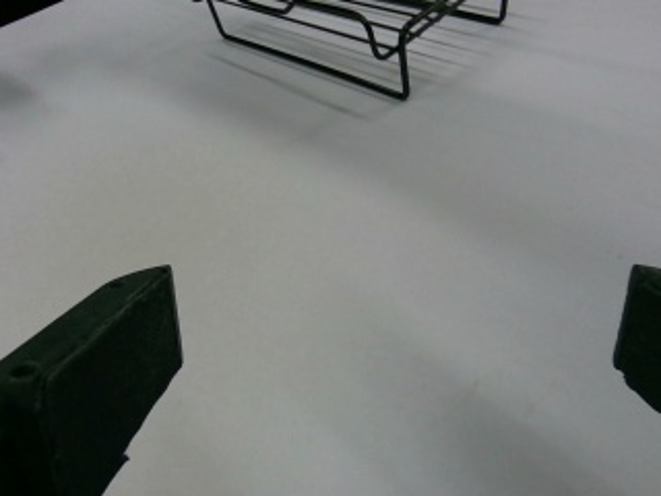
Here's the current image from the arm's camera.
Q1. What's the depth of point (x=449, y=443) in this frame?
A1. Around 142 millimetres.

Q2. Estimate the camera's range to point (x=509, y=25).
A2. Around 305 millimetres.

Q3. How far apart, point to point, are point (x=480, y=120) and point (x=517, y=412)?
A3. Around 161 millimetres.

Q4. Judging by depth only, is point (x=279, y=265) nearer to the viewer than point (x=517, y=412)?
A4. No.

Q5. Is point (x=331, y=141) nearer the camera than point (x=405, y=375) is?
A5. No.

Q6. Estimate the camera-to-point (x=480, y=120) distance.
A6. Around 244 millimetres.

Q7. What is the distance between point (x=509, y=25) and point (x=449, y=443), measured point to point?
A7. Around 285 millimetres.

